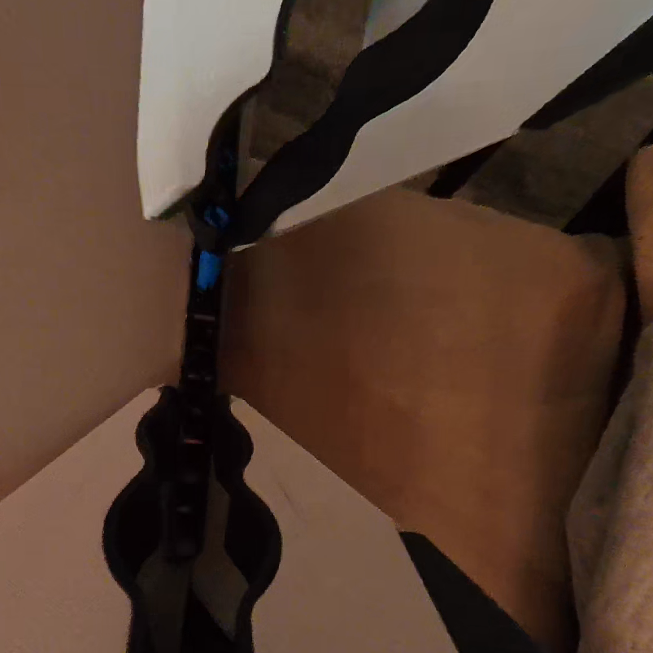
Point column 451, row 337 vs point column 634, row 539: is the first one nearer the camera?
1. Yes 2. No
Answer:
2. No
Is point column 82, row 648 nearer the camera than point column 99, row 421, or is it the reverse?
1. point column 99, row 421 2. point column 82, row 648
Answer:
2. point column 82, row 648
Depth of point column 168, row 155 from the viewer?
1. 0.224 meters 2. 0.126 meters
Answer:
2. 0.126 meters
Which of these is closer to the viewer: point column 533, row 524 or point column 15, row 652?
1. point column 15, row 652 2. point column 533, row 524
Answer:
1. point column 15, row 652
